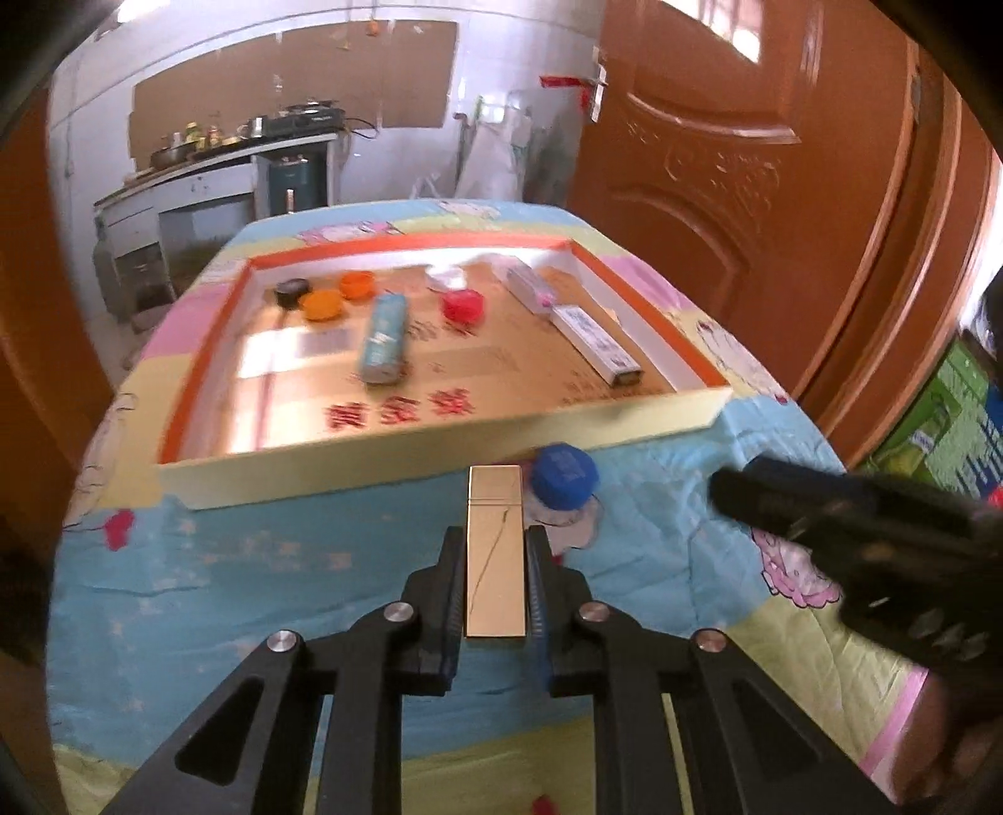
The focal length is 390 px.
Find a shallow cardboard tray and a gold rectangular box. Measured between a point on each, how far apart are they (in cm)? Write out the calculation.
Shallow cardboard tray: pixel (433, 439), depth ≈ 15.0 cm
Gold rectangular box: pixel (494, 552), depth ≈ 11.1 cm
Gap across the image ≈ 4.2 cm
Depth gap = 15.0 - 11.1 = 3.9 cm
Straight-line distance = √(gap across the image² + depth gap²) = √(4.2² + 3.9²) = 5.7 cm
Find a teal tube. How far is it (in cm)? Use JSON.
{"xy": [382, 338], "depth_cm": 20.8}
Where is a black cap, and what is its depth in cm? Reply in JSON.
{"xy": [293, 289], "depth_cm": 25.0}
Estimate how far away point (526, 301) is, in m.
0.28
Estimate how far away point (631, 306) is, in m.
0.28
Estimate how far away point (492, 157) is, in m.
1.15
